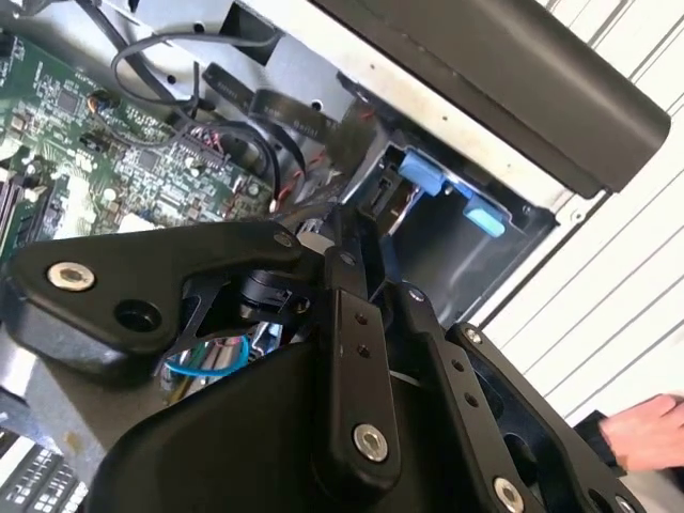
The 3D distance between the point at x=35, y=358 and the point at x=659, y=487 comes to 98.5 centimetres.
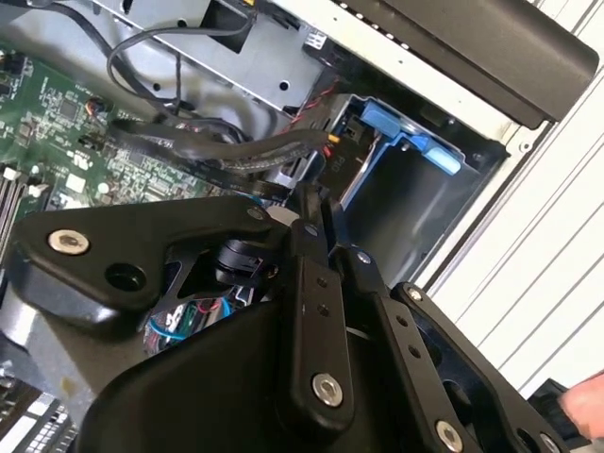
The 3D distance between the point at x=55, y=74 and the point at x=193, y=108 comes to 10.5 centimetres.
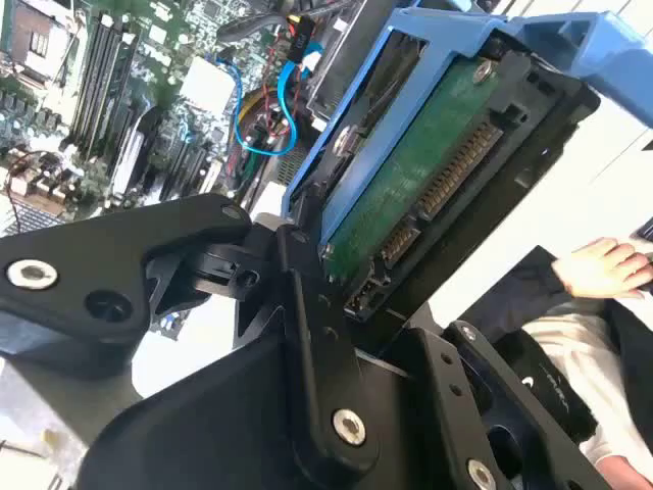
The 3D distance between the point at x=139, y=188 and the point at x=416, y=162 comes to 43.8 centimetres.
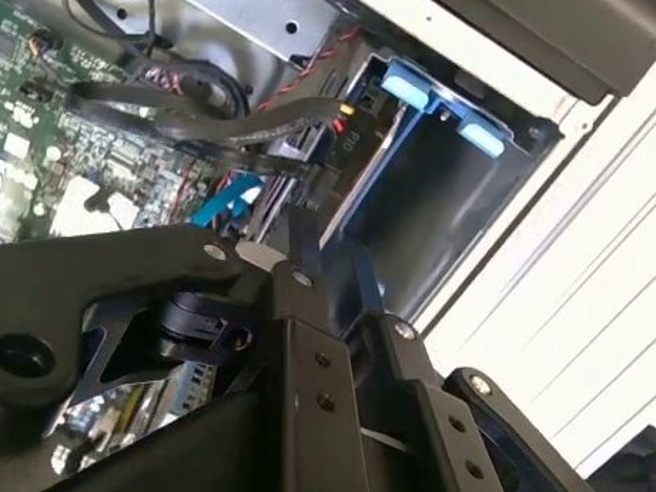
The 3D distance between the point at x=491, y=16 and the point at x=180, y=80 comes to 20.5 centimetres.
